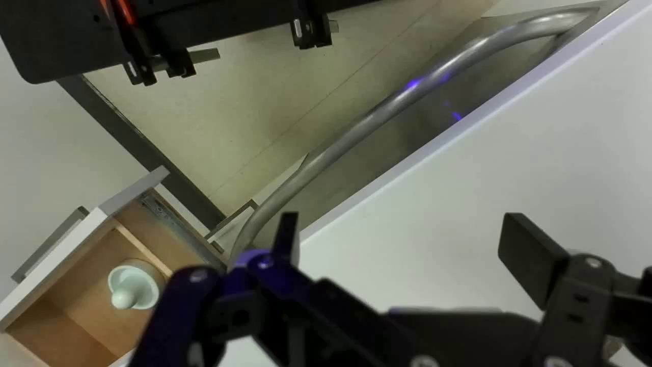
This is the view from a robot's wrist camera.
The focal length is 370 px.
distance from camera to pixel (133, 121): 1.406 metres
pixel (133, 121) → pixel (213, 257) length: 0.983 metres
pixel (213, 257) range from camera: 0.664 metres
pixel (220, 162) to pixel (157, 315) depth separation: 1.336 metres
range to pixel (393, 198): 0.391 metres
